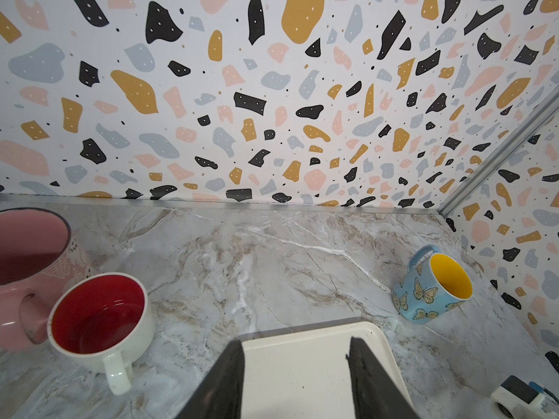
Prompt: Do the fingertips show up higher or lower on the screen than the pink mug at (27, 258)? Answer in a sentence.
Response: In the picture, the fingertips appear lower than the pink mug at (27, 258).

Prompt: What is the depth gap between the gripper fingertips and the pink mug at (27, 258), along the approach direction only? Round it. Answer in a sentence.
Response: For the fingertips to be even with the pink mug at (27, 258), the arm must advance 6 in.

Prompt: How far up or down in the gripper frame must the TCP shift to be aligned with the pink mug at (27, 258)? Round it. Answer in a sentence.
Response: The gripper's vertical error to the pink mug at (27, 258), expressed in its own frame, is 3 in down.

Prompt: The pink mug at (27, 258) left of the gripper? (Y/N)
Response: Y

